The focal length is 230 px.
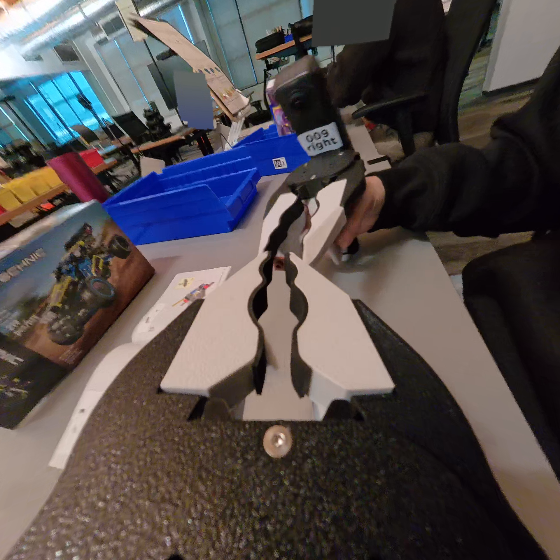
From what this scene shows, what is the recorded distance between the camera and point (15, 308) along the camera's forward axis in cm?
25.2

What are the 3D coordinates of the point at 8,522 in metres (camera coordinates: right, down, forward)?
(-0.220, 0.197, 0.191)

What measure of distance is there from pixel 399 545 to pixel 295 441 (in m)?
0.022

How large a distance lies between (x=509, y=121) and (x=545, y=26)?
374.2cm

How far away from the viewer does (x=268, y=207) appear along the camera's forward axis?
0.796 ft

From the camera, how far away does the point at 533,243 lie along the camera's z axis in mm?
228

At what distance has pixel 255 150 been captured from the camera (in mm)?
699

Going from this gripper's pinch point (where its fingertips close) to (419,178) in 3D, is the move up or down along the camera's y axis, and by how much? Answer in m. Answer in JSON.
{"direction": "up", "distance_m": 0.103}

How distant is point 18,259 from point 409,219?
1.488 feet

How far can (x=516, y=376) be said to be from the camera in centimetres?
17.3

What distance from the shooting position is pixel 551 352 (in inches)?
6.11

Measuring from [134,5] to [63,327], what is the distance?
3.912 m

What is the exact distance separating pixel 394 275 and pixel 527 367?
131mm

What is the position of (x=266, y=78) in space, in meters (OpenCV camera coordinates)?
(-0.150, -2.234, 2.602)

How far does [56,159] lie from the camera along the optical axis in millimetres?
485

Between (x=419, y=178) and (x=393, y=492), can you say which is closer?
(x=393, y=492)

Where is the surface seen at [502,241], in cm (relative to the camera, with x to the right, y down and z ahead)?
(107.9, -18.6, 113.8)

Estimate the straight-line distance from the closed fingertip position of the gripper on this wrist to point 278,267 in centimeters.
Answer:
3.7

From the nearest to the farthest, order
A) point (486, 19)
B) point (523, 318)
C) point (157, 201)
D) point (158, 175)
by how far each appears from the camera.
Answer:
1. point (523, 318)
2. point (157, 201)
3. point (158, 175)
4. point (486, 19)

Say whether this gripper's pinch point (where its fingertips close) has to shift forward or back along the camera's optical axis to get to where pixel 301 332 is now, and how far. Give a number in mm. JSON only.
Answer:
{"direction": "back", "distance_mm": 71}

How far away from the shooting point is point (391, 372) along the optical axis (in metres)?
0.068

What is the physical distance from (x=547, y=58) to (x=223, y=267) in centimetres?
410.4

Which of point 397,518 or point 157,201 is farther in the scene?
point 157,201

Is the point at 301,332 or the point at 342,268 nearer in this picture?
the point at 301,332

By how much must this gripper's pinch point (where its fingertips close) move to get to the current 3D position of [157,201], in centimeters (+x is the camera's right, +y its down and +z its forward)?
(-22.6, -13.1, 28.3)

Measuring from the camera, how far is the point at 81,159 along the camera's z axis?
0.513m

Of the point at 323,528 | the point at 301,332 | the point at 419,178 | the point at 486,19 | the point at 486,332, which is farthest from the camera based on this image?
the point at 486,19
